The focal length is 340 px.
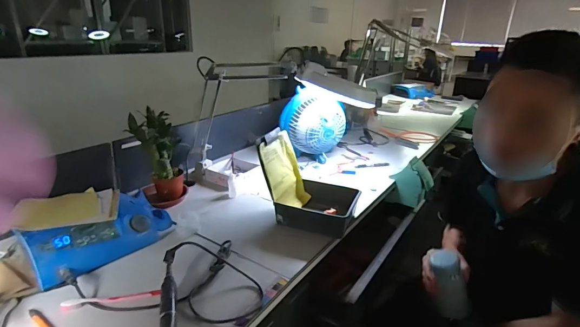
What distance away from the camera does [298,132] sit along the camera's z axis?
1.128m

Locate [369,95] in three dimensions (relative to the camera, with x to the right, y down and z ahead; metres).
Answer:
(0.232, -0.197, 0.988)

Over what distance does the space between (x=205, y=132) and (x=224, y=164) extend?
0.115 meters

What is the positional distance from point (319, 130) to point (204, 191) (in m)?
0.405

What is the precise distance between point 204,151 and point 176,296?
0.532m

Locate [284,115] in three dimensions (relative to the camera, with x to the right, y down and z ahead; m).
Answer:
(-0.017, -0.156, 1.110)

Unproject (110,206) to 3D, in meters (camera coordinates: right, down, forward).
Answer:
(-0.361, 0.086, 0.684)

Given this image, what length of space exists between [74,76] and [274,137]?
129.2 centimetres

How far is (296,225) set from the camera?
0.777m

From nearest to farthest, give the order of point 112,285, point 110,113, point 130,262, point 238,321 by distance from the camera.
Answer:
1. point 238,321
2. point 112,285
3. point 130,262
4. point 110,113

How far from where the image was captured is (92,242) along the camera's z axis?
61.3 cm

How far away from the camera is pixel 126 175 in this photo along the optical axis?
2.904 feet

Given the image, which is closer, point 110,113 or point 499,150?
point 499,150

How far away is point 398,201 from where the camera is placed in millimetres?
1065

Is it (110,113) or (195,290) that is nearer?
(195,290)

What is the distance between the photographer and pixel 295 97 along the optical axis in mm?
1100

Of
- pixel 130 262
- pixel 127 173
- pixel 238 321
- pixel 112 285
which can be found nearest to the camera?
pixel 238 321

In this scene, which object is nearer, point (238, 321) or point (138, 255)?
point (238, 321)

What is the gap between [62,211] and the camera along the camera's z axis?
0.636 meters

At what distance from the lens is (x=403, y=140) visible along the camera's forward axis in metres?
1.399

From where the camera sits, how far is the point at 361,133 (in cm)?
146.5

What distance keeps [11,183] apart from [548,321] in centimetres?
111.7

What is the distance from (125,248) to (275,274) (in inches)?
11.78
